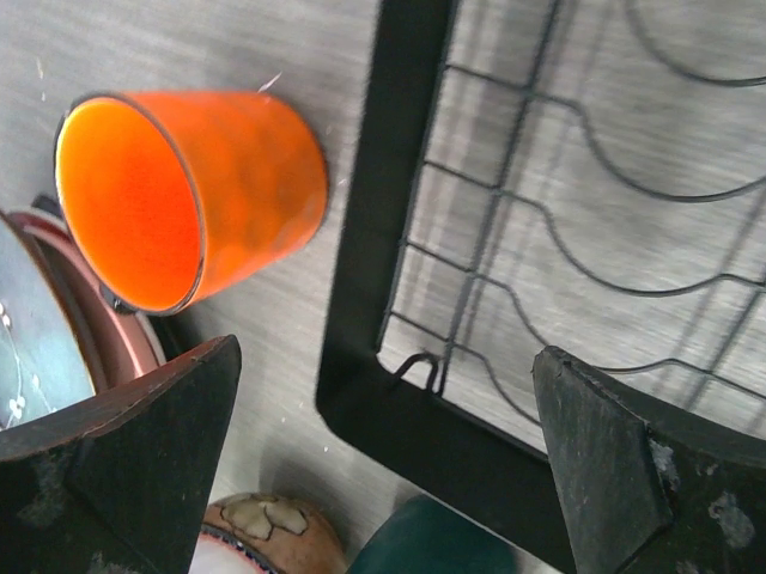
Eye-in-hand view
To centre the dish rack at (625, 154) in the photo, should the dish rack at (625, 154) be slid right or left, as seen from the camera?
Left.
Which way should a virtual pan shift the view, left or right, so that the dish rack at (625, 154) drifts toward the centre?
Right.
